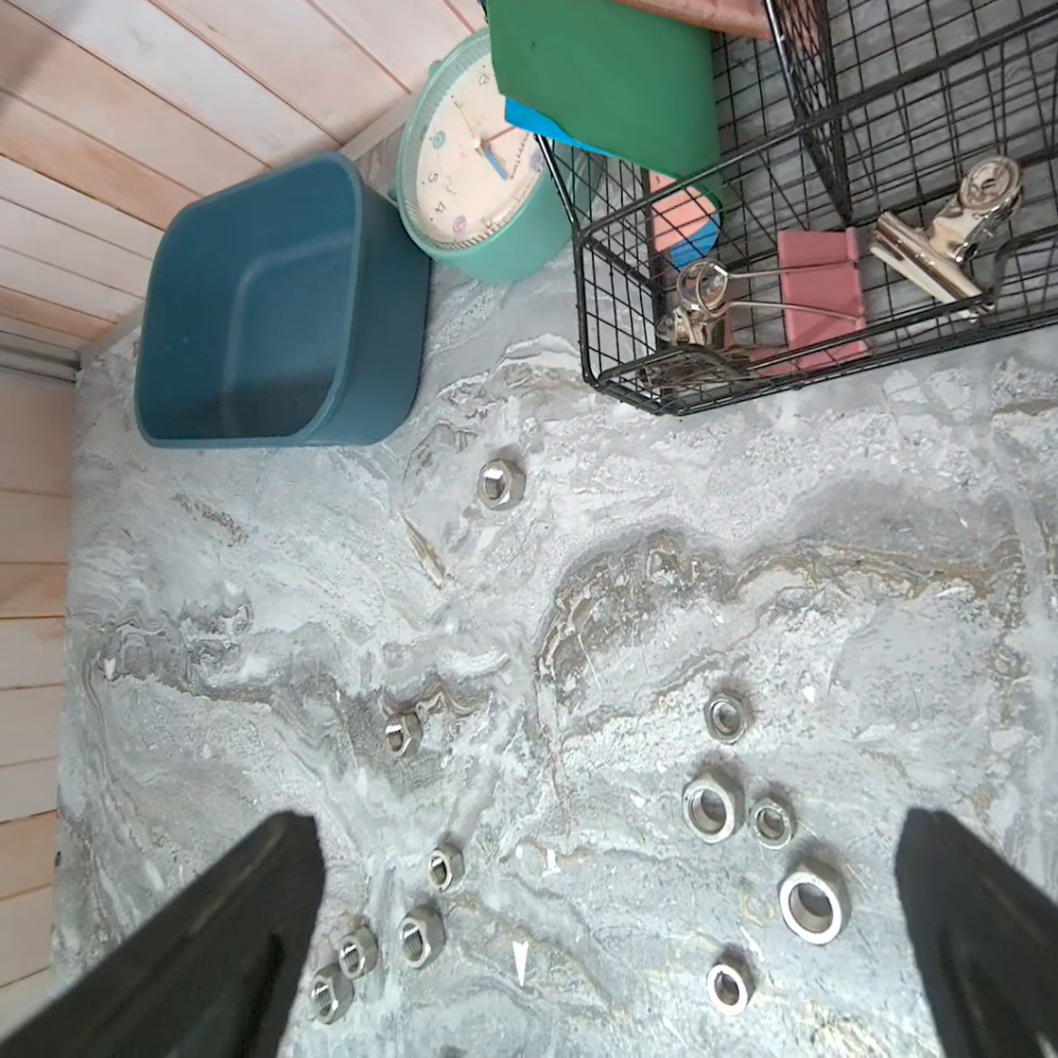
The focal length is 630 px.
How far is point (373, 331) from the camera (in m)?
0.368
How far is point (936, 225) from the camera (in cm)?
24.3
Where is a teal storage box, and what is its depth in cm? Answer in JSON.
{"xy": [287, 287], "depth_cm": 49.9}
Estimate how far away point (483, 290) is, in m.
0.392
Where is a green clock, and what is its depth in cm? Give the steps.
Pixel: (483, 216)
Edge pixels: (425, 87), (517, 280)
Apparent size = √((517 - 425)² + (280 - 87)²) = 214 px
Actual size ≈ 12.5 cm
Distance = focal length × actual size / apparent size = 630 × 12.5 / 214 = 36.8 cm
